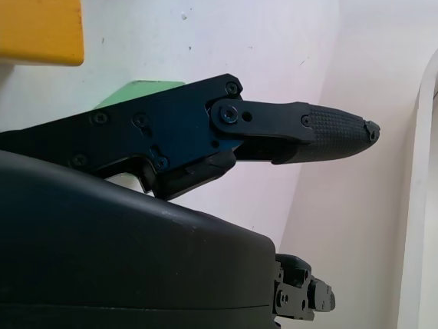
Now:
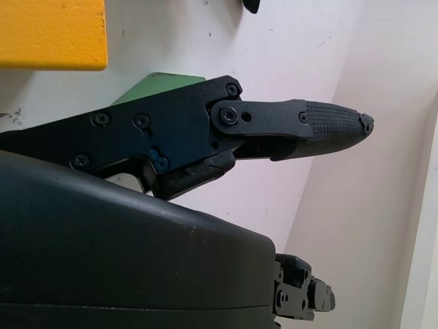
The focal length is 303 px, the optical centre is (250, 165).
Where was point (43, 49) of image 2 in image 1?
[19, 39]
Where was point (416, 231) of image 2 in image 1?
[402, 243]
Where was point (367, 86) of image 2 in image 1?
[348, 105]
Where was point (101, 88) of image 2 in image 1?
[80, 92]
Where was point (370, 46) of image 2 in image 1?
[349, 67]
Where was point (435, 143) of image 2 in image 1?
[414, 156]
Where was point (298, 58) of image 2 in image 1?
[278, 75]
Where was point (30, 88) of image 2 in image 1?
[7, 87]
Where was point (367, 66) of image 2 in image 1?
[347, 86]
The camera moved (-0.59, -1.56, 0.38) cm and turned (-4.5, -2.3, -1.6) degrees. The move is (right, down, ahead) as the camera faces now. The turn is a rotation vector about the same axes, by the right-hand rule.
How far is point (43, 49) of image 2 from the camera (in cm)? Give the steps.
Match in image 1: (19, 39)
Lens distortion: small
Corrected for the turn = (19, 39) rotated by (4.5, 2.3, 1.6) degrees = (34, 8)
Parallax in y = 8 - 49 = -41 px
Pixels from centre = 8 - 165 = -157 px
Depth = (focal length * move down - pixels from centre * move ahead) / parallax = (303 * (-1.56) - (-157) * 0.38) / (-41) = (-472.68 - (-59.66)) / (-41) = -413.02 / (-41) = 10.1 cm
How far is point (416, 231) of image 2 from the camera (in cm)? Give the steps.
Match in image 1: (402, 243)
Lens distortion: small
Corrected for the turn = (402, 243) rotated by (4.5, 2.3, 1.6) degrees = (413, 224)
Parallax in y = 224 - 231 = -7 px, too small to triangulate
Estimated depth ≈ 64.6 cm
